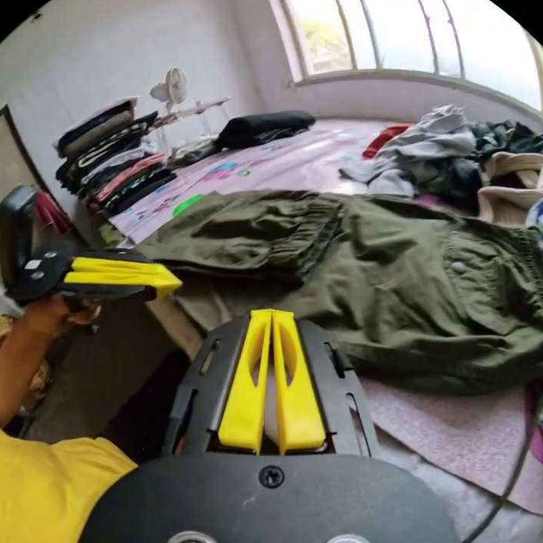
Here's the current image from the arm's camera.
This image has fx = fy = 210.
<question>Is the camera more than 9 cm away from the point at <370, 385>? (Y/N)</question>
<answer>Y</answer>
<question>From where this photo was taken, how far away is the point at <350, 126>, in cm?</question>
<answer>Depth: 158.7 cm.</answer>
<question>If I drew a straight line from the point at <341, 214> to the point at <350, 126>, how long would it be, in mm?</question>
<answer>About 1766 mm, straight-line.</answer>
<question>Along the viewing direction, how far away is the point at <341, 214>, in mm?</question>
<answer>378 mm from the camera.</answer>
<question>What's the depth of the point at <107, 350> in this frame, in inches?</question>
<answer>Around 54.4 in.</answer>
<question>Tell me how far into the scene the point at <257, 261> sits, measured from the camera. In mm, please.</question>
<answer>Depth: 304 mm.</answer>
